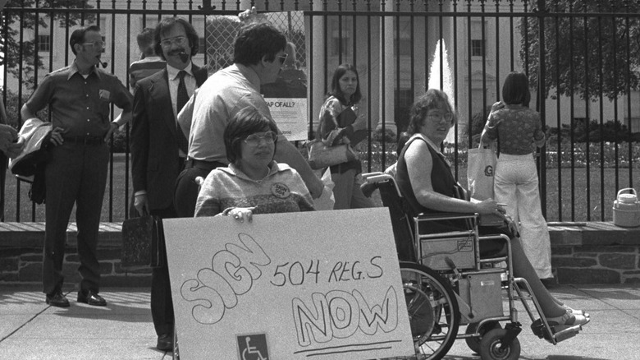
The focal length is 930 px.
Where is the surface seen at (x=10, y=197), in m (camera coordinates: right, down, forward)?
(-5.15, 0.29, 15.52)

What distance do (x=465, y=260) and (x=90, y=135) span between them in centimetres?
333

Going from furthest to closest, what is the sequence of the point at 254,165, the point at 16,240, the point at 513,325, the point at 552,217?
the point at 552,217 → the point at 16,240 → the point at 513,325 → the point at 254,165

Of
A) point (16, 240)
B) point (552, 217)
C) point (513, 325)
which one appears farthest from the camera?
point (552, 217)

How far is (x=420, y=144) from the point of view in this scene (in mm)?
5305

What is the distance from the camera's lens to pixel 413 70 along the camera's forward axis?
29.0ft

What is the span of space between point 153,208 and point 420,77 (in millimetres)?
29795

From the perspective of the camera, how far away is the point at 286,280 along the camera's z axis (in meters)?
3.75

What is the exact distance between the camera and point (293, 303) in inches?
147

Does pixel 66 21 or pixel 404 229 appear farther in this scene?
pixel 66 21

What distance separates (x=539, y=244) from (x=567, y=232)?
63cm

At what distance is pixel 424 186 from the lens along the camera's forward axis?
522 centimetres

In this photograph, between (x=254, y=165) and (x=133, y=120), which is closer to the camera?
(x=254, y=165)

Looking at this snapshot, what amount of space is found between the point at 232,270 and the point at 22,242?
4.91m

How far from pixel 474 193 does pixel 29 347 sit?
10.7 ft

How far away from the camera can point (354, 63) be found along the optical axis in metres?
8.75

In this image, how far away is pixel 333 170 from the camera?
8000mm

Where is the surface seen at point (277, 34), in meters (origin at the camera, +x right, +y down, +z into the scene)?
(-0.21, -0.71, 4.57)

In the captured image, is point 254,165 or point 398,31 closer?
point 254,165

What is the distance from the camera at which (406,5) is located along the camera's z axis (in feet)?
110

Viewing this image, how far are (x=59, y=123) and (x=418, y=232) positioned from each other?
130 inches

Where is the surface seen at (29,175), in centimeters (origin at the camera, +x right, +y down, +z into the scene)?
(-224, -3, 717)

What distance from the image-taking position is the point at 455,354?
5691mm
